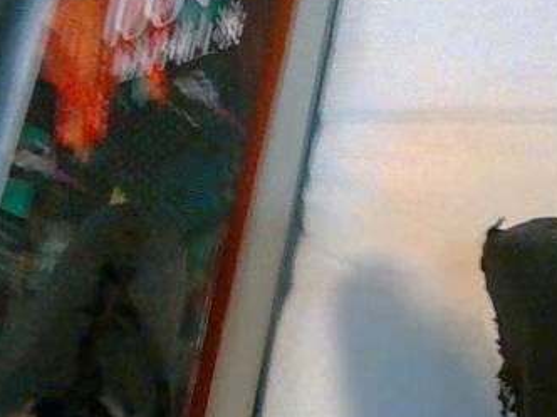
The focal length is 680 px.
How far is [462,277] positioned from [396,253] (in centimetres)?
1.6

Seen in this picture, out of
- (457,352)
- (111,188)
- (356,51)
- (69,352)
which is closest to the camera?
(69,352)

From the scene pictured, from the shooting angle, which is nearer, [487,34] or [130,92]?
[487,34]

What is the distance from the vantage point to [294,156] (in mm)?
154

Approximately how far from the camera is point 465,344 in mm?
114

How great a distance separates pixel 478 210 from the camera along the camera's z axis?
11.9cm

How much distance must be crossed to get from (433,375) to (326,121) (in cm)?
6.0

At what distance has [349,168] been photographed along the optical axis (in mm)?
144

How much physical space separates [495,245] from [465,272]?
1.1 cm

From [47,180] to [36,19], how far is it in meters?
0.09

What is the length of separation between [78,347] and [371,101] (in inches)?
3.71

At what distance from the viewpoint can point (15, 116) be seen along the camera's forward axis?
282 millimetres

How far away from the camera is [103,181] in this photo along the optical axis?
0.674 feet

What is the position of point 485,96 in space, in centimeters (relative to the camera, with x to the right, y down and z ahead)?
(3.8, -2.1, 12.4)

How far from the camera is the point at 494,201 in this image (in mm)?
117

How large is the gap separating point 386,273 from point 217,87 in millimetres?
67

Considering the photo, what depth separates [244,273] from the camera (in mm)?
154

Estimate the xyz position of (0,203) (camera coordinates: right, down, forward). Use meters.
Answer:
(-0.110, -0.002, 0.272)

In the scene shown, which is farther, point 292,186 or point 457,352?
point 292,186

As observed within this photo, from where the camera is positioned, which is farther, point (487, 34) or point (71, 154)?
point (71, 154)

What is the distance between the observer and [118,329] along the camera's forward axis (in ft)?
0.23

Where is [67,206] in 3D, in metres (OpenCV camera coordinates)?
(-0.068, -0.001, 0.221)

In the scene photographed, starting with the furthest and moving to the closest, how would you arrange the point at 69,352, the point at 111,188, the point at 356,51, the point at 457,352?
the point at 111,188, the point at 356,51, the point at 457,352, the point at 69,352
